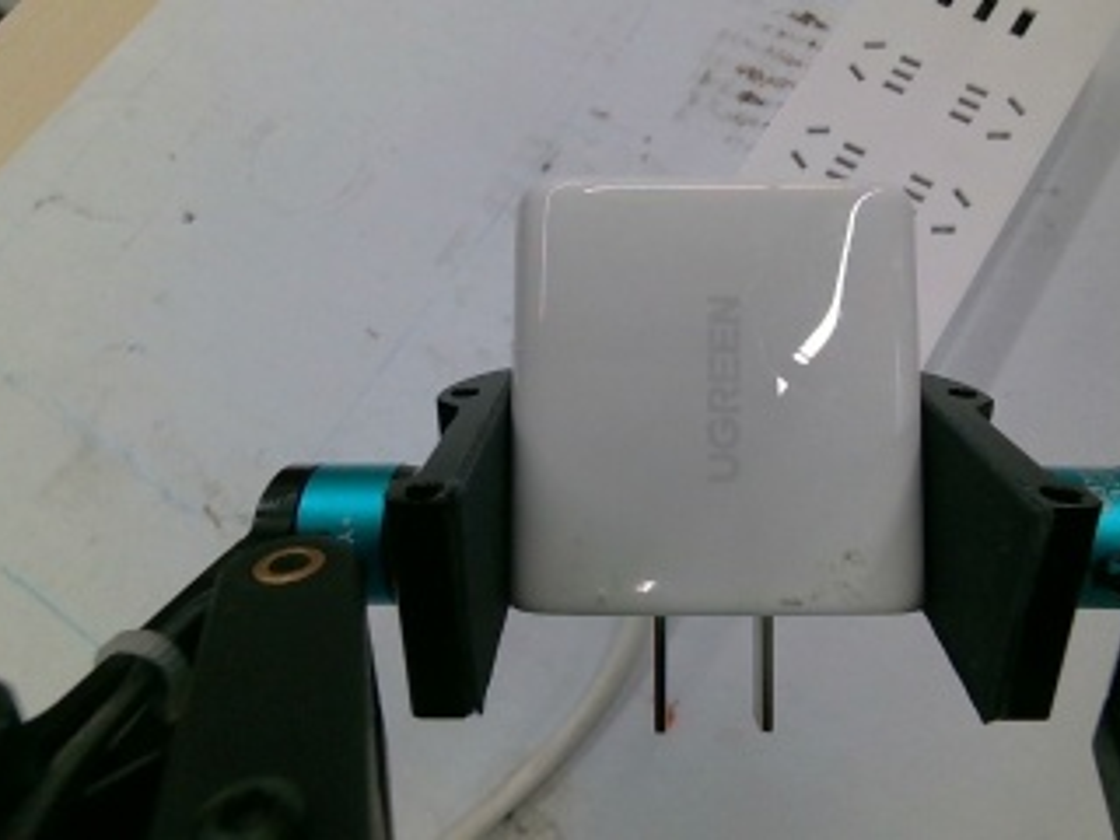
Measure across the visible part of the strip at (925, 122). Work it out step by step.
Real size ≈ 8.4 cm
Edges: (817, 61), (1027, 180)
Size in the image = √((1027 - 817)² + (180 - 61)²) = 241 px
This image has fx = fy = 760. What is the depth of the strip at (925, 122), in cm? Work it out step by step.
Depth = focal length × real size / size in the image = 760 × 8.4 / 241 = 26.5 cm
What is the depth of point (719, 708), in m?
0.237
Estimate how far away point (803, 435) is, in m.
0.076
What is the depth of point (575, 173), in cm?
29.9
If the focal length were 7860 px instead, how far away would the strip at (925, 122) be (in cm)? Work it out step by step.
Depth = focal length × real size / size in the image = 7860 × 8.4 / 241 = 274.0 cm
